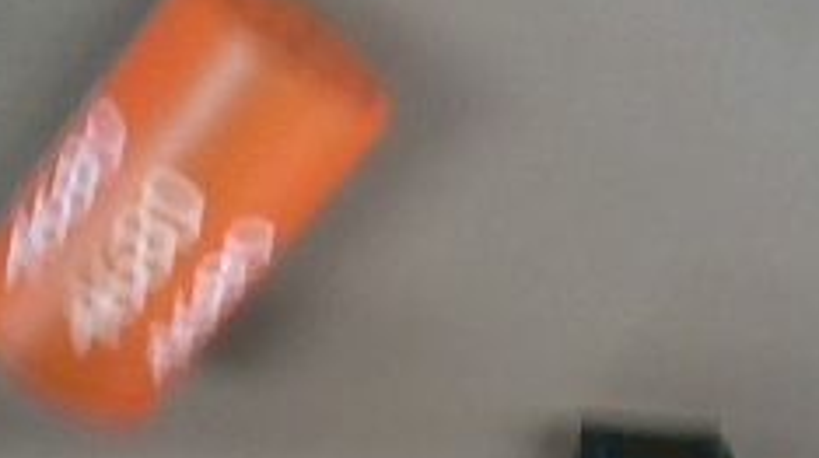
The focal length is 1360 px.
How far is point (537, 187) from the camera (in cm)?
28.2
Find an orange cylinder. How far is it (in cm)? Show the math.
Pixel: (232, 113)
Edges: (69, 125), (265, 272)
Span in pixels = sqrt((265 - 69)^2 + (272 - 125)^2) = 245 px
True span ≈ 4.4 cm
Distance = focal length * true span / span in pixels = 1360 * 4.4 / 245 = 24.4 cm
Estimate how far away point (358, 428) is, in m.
0.30
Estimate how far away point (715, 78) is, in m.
0.27
